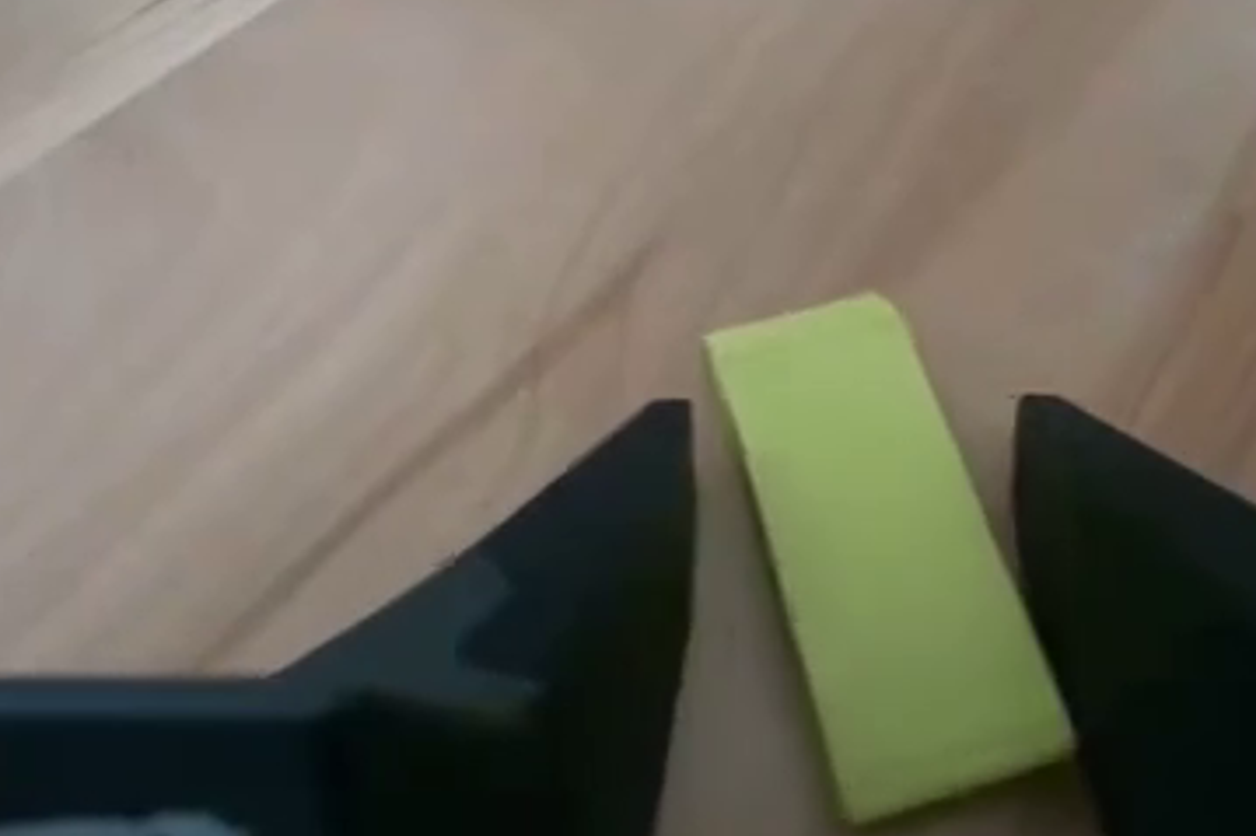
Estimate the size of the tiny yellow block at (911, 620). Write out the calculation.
Physical size ~ 4.2 cm
Edge pixels: (819, 304), (962, 795)
Size in the image = sqrt((962 - 819)**2 + (795 - 304)**2) = 511 px
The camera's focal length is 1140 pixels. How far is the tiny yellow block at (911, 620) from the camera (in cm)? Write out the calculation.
Depth = focal length * physical size / size in the image = 1140 * 4.2 / 511 = 9.4 cm
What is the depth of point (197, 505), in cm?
9.6
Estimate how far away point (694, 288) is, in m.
0.11
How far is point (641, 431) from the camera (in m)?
0.10
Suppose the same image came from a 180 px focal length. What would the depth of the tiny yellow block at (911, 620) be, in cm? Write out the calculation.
Depth = focal length * physical size / size in the image = 180 * 4.2 / 511 = 1.5 cm
